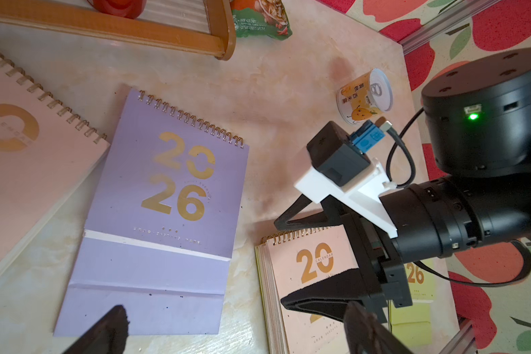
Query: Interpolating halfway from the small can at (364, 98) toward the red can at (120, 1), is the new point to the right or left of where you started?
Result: left
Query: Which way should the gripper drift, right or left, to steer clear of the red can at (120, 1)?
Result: right
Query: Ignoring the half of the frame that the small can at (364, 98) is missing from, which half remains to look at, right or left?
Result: right
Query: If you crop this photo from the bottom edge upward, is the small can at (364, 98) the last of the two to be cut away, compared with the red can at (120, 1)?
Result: no
